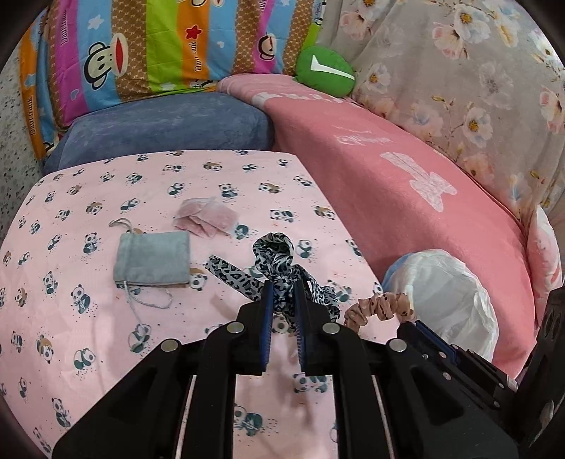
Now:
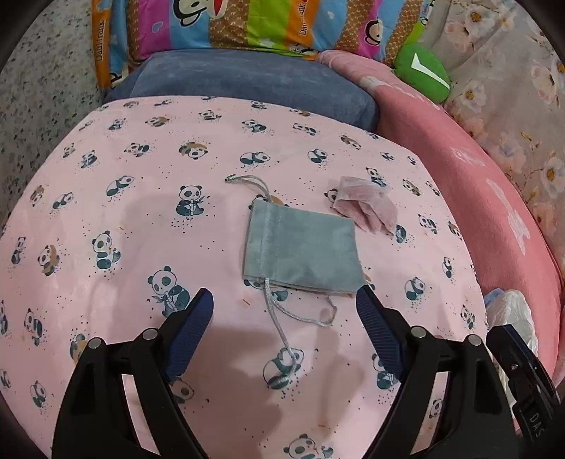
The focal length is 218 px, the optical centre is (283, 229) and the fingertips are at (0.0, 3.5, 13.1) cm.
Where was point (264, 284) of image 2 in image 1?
[124, 285]
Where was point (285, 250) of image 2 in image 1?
[138, 262]
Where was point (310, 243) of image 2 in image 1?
[154, 254]
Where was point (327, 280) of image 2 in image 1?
[161, 277]
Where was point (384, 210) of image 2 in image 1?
[213, 217]
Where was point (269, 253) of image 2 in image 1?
[126, 265]
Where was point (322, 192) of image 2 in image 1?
[172, 217]
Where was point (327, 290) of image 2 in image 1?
[160, 283]
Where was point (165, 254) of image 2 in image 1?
[78, 278]
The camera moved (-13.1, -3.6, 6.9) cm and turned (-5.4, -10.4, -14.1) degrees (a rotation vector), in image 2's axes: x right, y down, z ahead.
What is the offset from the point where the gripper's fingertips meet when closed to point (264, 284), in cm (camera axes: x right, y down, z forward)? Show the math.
Same point in image 1: (124, 285)
Lens distortion: too large to triangulate
Depth ≈ 15.4 cm
Right of the camera = (x − centre x) × depth ÷ focal length = (264 − 283) × 15.4 ÷ 218 = -1.3 cm
Down from the camera = (y − centre y) × depth ÷ focal length = (284 − 229) × 15.4 ÷ 218 = 3.9 cm
Offset = (right, down, depth) − fingertips = (-1.3, 3.9, 15.4) − (0.0, 3.5, 13.1) = (-1.3, 0.4, 2.3) cm
Between the fingers? no
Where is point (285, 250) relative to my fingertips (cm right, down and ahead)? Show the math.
Same point in image 1: (138, 262)
Lens distortion: too large to triangulate
Depth ≈ 16.1 cm
Right of the camera = (x − centre x) × depth ÷ focal length = (285 − 283) × 16.1 ÷ 218 = 0.1 cm
Down from the camera = (y − centre y) × depth ÷ focal length = (250 − 229) × 16.1 ÷ 218 = 1.6 cm
Offset = (right, down, depth) − fingertips = (0.1, 1.6, 16.1) − (0.0, 3.5, 13.1) = (0.1, -1.9, 3.0) cm
Between the fingers? no
